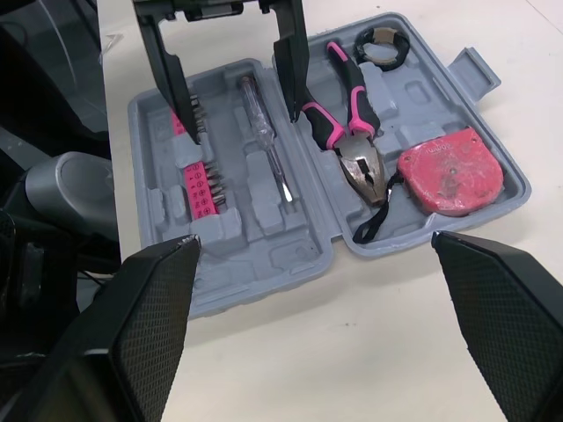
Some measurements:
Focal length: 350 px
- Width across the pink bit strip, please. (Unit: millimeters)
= 17
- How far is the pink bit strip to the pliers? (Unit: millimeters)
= 115
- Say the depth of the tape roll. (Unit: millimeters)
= 294
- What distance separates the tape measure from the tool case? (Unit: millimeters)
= 134
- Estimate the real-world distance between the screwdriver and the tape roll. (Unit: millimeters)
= 134
